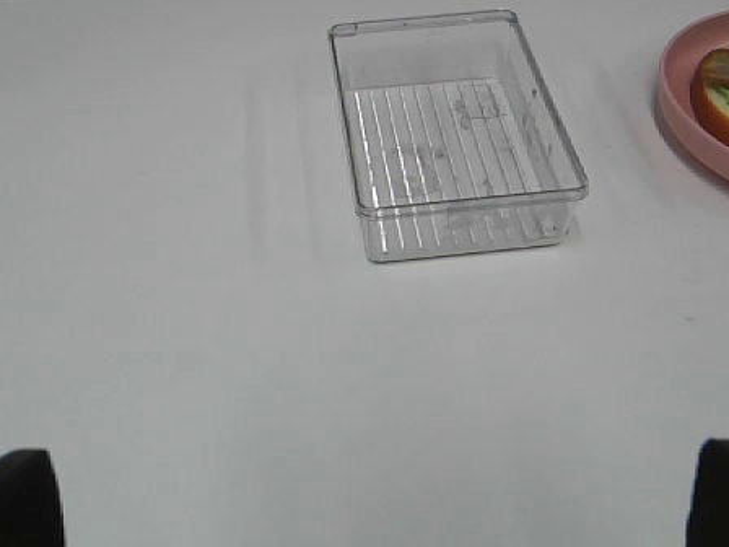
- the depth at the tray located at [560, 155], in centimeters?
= 49.4
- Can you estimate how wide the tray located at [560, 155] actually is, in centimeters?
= 14.5
